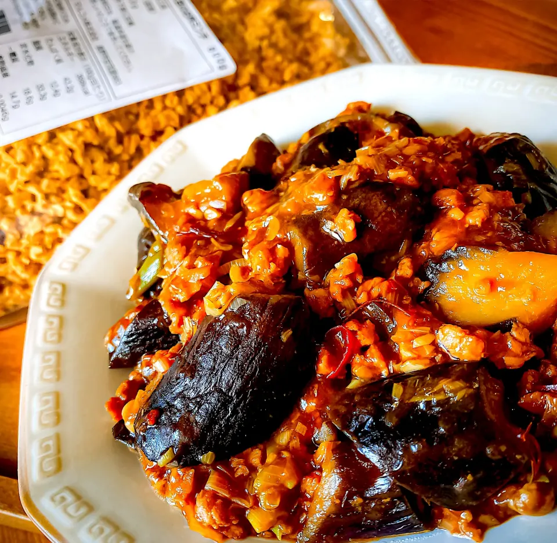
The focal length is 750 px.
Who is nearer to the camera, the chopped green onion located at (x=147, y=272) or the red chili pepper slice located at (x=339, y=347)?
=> the red chili pepper slice
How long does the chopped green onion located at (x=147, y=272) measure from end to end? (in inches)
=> 1.0 inches
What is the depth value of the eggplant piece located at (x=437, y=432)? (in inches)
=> 8.2 inches
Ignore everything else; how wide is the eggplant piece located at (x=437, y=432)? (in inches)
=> 1.5 inches
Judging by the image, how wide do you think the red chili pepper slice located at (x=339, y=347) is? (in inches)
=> 0.4 inches
